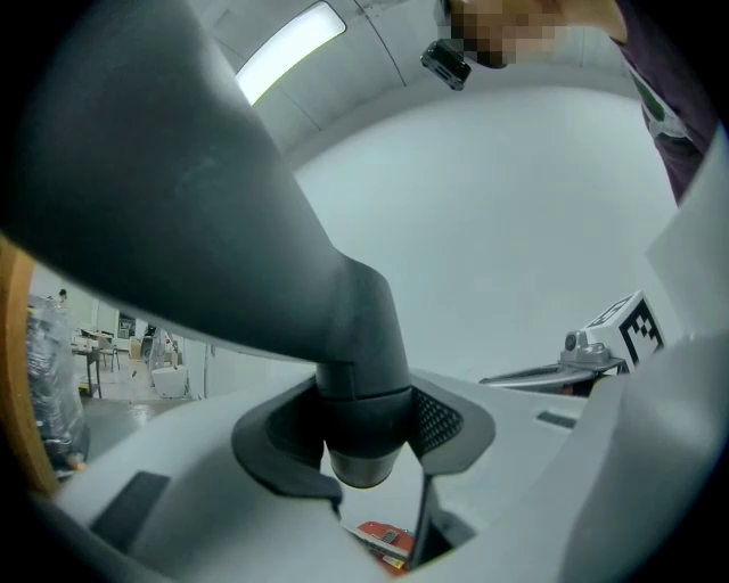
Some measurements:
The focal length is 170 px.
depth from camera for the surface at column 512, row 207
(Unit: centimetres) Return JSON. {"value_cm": 41.0}
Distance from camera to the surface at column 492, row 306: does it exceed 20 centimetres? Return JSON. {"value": true}
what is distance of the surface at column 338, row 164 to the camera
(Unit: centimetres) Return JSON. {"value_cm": 84.5}
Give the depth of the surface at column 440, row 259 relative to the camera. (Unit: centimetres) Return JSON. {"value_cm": 50.6}
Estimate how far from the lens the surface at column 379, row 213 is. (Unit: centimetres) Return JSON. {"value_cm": 65.0}
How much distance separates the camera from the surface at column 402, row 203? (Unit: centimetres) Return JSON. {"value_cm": 60.8}
